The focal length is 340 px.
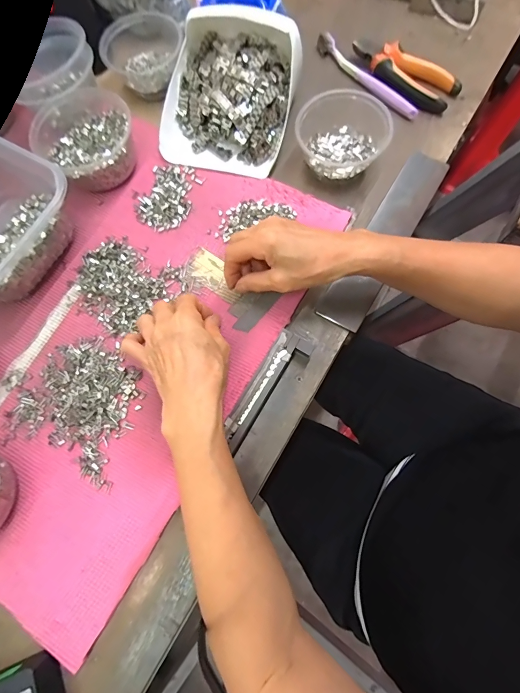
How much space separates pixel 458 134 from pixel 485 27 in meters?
0.186

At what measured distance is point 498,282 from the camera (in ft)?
0.994

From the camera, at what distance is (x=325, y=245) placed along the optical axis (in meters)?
0.308

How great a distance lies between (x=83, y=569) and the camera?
321mm

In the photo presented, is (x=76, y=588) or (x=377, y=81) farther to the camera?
(x=377, y=81)

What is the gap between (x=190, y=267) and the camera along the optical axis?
1.302 ft

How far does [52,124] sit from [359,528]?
670mm

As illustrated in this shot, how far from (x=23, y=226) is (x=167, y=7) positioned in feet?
1.213

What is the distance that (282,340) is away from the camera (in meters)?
0.348

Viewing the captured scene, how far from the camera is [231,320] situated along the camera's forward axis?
0.379 meters

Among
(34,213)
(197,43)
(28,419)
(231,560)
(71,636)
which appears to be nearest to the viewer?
(231,560)

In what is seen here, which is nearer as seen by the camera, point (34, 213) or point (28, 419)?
point (28, 419)

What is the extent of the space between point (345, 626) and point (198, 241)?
52.7 centimetres

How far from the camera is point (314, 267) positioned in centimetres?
30.7

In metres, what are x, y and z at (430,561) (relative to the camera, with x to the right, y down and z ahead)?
(0.137, 0.173, 0.276)

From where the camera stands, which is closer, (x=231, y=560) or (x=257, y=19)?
(x=231, y=560)

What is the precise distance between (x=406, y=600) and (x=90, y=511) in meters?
0.288

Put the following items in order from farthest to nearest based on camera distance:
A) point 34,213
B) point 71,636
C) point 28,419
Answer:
point 34,213 > point 28,419 > point 71,636

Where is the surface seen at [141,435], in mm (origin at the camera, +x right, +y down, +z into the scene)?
(-121, 91, 350)

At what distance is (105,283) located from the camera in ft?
1.289

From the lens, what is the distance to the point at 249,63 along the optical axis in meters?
0.404

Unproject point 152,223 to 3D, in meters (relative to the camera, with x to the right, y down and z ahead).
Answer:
(-0.129, -0.148, 0.412)

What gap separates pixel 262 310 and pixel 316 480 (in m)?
0.287
